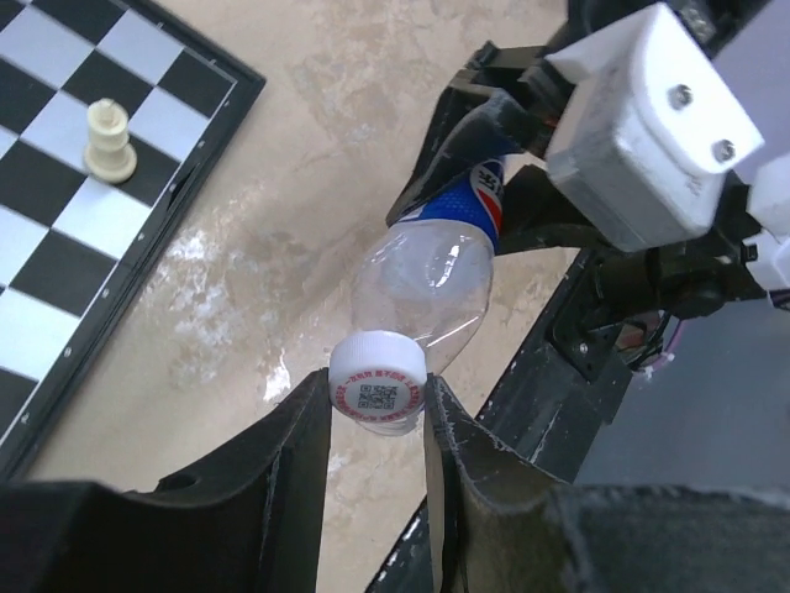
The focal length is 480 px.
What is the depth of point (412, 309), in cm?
18.5
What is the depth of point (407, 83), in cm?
41.7
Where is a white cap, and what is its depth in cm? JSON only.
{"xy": [377, 367], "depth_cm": 12.9}
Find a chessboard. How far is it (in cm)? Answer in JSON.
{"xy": [83, 240], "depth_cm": 25.8}
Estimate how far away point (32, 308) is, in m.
0.24
